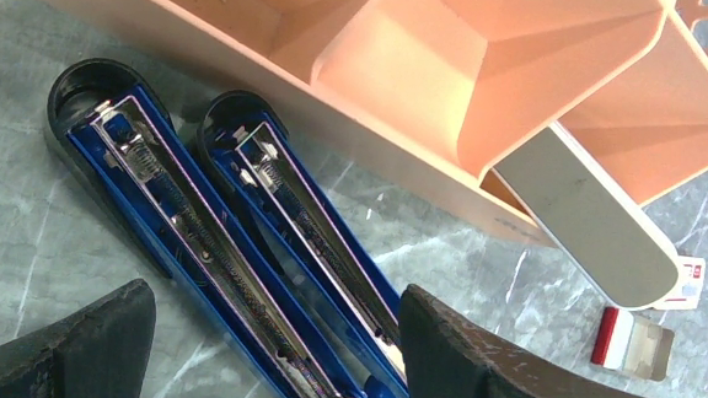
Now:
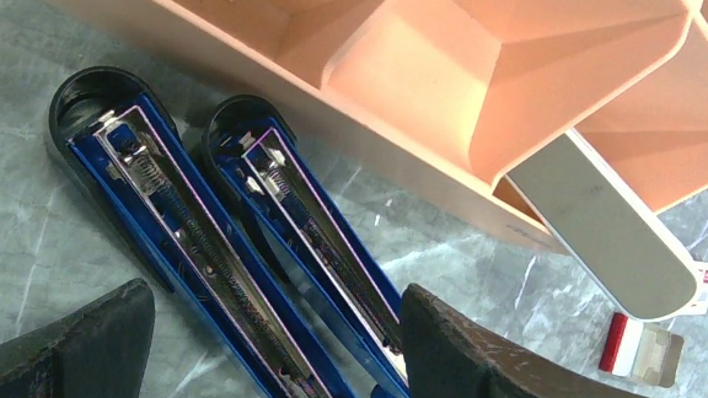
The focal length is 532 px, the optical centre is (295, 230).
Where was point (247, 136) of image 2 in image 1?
[241, 131]
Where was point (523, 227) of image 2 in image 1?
[511, 220]
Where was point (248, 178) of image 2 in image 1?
[242, 171]
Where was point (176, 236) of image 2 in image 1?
[173, 222]
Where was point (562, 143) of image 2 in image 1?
[546, 136]
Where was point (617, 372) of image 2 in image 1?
[608, 365]
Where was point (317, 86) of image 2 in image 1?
[308, 82]
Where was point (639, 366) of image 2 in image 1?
[631, 360]
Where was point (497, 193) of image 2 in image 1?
[484, 186]
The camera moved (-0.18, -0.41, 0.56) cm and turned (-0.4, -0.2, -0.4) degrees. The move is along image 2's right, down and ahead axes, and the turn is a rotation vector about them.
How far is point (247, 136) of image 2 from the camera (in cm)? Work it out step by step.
In image 1: (241, 131)
Lens distortion: small
Without the rotation = (241, 131) rotated by (0.4, 0.2, 0.4) degrees = (244, 127)
Shift in y = 127 - 136 = -9 px, too small to triangulate
Depth ~ 15.0 cm
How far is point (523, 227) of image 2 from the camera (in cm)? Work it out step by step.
In image 1: (511, 220)
Lens distortion: small
Without the rotation = (511, 220) rotated by (0.4, 0.2, 0.4) degrees = (513, 218)
Shift in x = 513 - 523 = -10 px
Pixels from centre = 513 - 295 = 218 px
Depth = (focal length * move right - pixels from centre * move ahead) / shift = (532 * (-0.18) - 218 * 0.56) / (-10) = (-95.76 - 122.08) / (-10) = -217.84 / (-10) = 21.8 cm
